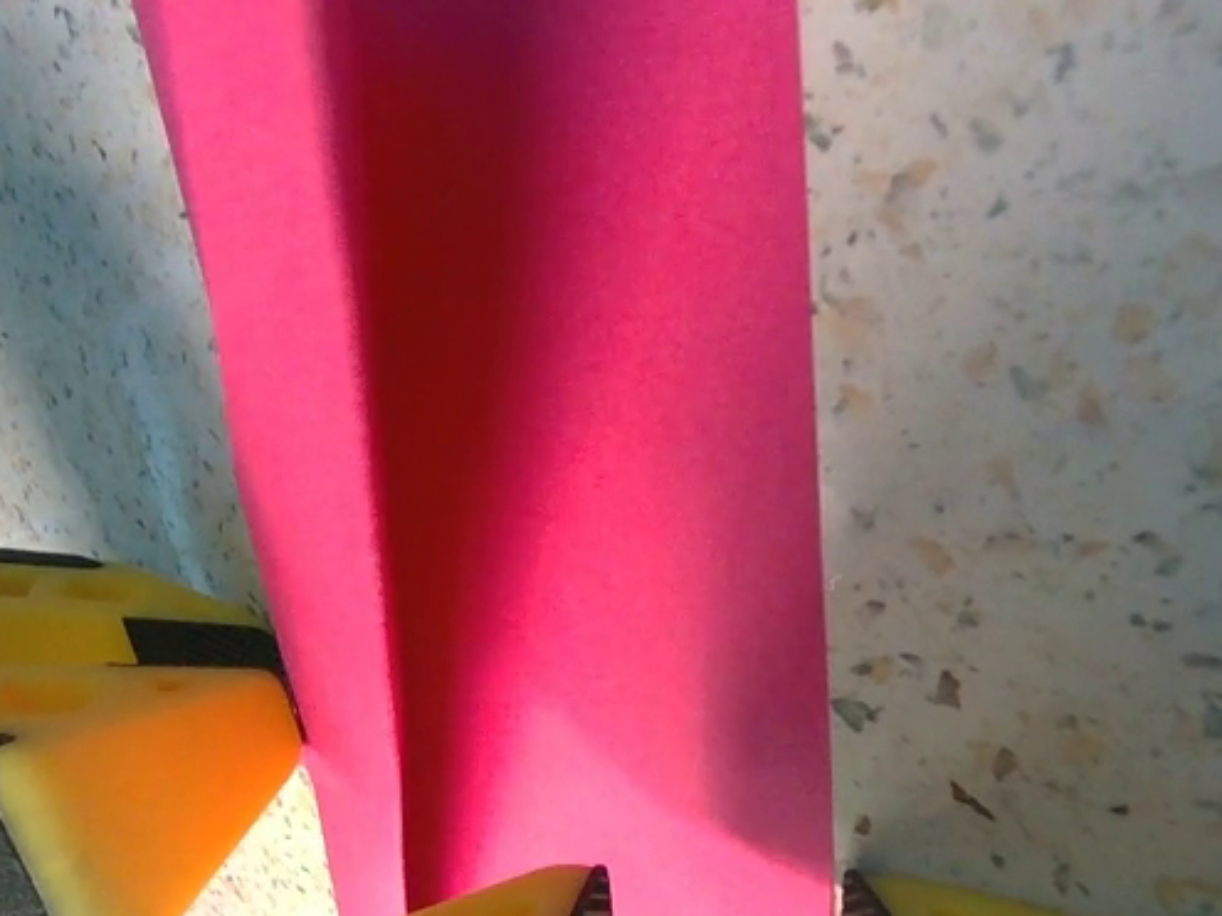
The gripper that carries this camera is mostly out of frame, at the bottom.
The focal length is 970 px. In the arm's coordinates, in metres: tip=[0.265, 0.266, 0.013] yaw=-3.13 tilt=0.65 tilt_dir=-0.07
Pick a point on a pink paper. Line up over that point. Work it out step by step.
Pink paper: pixel (497, 191)
Spot straight below the gripper: (769, 874)
Error right in the picture ≈ -0.026 m
Error up in the picture ≈ 0.064 m
Picture right, in the arm's axes = (cos(yaw), sin(yaw)) = (cos(-3.13), sin(-3.13)) = (-1.000, -0.012)
Picture up, in the arm's axes = (-sin(yaw), cos(yaw)) = (0.012, -1.000)
Move = error right × picture right + error up × picture up = -0.026 × (-1.000, -0.012) + 0.064 × (0.012, -1.000) = (0.027, -0.064) m
Goal = tip + move = (0.265, 0.266) + (0.027, -0.064) = (0.292, 0.202) m
Distance to move = √(0.027² + (-0.064)²) = 0.069 m
Lined up before moving (within 0.02 m)? 0.069 ≥ 0.02, so no
